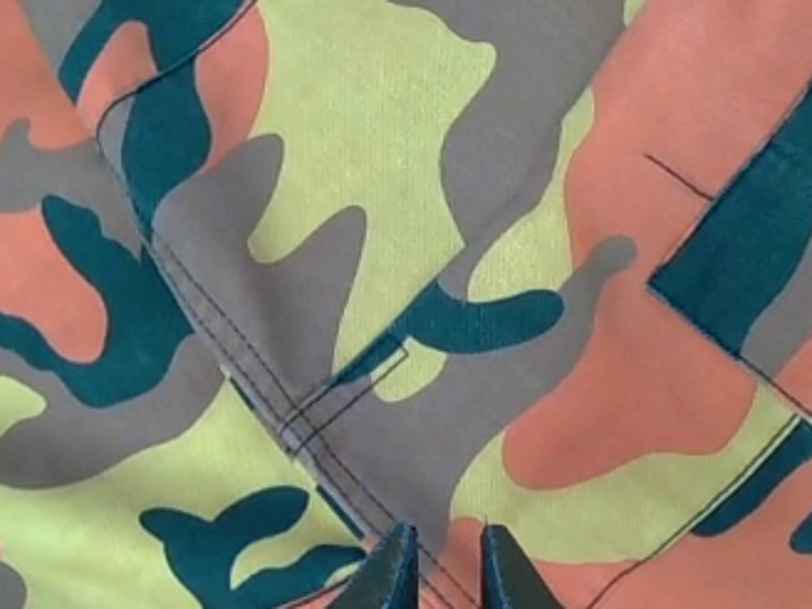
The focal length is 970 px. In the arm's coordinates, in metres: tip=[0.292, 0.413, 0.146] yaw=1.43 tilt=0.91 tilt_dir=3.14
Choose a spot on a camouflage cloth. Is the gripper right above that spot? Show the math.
Camouflage cloth: at (709, 214)
Going straight down, the gripper lands at: (523, 510)
Gap right in the picture ≈ 0.047 m
Gap up in the picture ≈ 0.074 m
Picture right, in the arm's axes = (cos(yaw), sin(yaw)) = (cos(1.43), sin(1.43)) = (0.140, 0.990)
Picture up, in the arm's axes = (-sin(yaw), cos(yaw)) = (-0.990, 0.140)
Move = gap right × picture right + gap up × picture up = 0.047 × (0.140, 0.990) + 0.074 × (-0.990, 0.140) = (-0.067, 0.057) m
Goal = tip + move = (0.292, 0.413) + (-0.067, 0.057) = (0.225, 0.470) m
Length of the move = √((-0.067)² + 0.057²) = 0.088 m
Lined up (within 0.02 m)? 0.088 ≥ 0.02, so no
